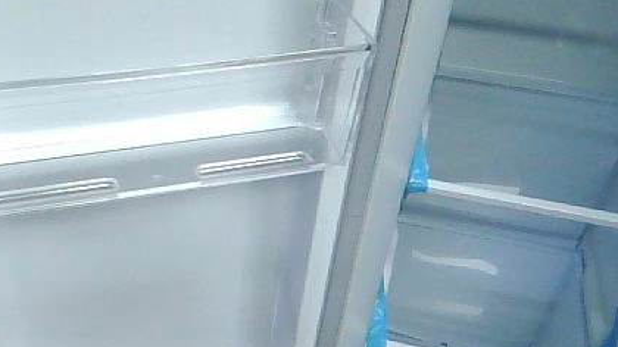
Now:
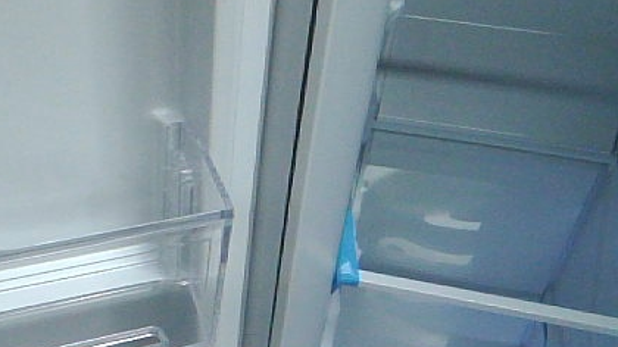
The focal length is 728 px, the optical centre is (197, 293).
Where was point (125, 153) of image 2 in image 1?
[284, 23]
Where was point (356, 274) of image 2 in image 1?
[425, 182]
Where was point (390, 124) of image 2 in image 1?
[453, 72]
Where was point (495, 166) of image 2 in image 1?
[544, 112]
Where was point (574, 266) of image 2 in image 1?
[613, 203]
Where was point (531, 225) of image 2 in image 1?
[576, 167]
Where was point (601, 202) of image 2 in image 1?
out of view
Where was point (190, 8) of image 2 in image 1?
out of view
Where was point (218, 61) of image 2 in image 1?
out of view
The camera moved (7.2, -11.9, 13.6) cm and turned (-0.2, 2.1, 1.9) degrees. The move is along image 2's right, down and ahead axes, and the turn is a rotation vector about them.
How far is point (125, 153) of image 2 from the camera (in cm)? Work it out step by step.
Same point in image 1: (284, 23)
Lens distortion: small
Corrected for the turn = (284, 23) rotated by (0.2, -2.1, -1.9) degrees = (248, 19)
Shift in y = 19 − 153 = -134 px
Pixels from centre = 19 − 293 = -274 px
Depth = (focal length × move down − pixels from centre × move ahead) / shift = (728 × (-11.9) − (-274) × 13.6) / (-134) = (-8663.2 − (-3726.4)) / (-134) = -4936.8 / (-134) = 36.8 cm
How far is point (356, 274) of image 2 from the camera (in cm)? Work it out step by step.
Same point in image 1: (425, 182)
Lens distortion: small
Corrected for the turn = (425, 182) rotated by (0.2, -2.1, -1.9) degrees = (392, 174)
Shift in y = 174 − 274 = -100 px
Pixels from centre = 174 − 293 = -119 px
Depth = (focal length × move down − pixels from centre × move ahead) / shift = (728 × (-11.9) − (-119) × 13.6) / (-100) = (-8663.2 − (-1618.4)) / (-100) = -7044.8 / (-100) = 70.4 cm
